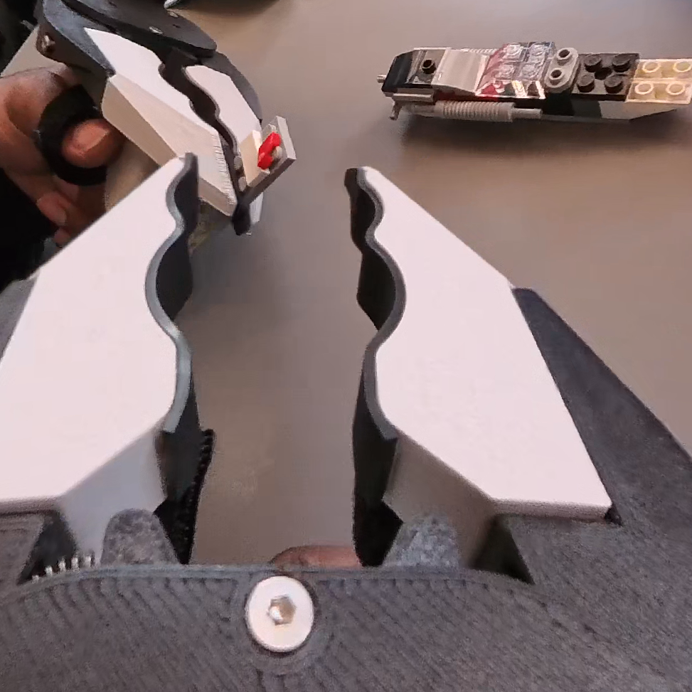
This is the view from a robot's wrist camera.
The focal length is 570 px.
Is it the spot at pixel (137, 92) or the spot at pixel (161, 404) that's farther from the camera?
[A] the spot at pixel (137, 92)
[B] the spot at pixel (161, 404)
A
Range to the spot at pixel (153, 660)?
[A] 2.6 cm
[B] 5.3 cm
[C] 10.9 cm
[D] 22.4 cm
B
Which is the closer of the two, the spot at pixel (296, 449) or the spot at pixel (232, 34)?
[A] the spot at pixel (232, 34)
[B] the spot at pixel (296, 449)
B
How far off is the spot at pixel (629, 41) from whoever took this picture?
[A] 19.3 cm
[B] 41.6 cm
A
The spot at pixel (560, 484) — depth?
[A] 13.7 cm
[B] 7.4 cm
B
